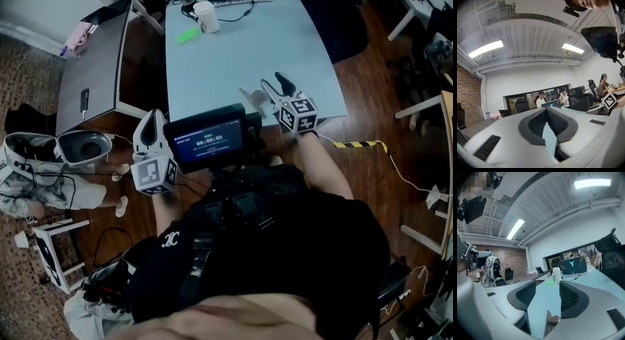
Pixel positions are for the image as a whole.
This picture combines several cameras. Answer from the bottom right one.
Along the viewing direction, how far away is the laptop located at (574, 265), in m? 0.53 m from the camera.
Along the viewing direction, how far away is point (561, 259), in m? 2.03 m from the camera.
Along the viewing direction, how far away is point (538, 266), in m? 2.51 m from the camera.
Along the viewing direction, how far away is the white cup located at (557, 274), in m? 0.49 m from the camera.
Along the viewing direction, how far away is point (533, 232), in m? 1.94 m from the camera.
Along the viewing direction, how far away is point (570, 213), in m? 1.12 m from the camera.
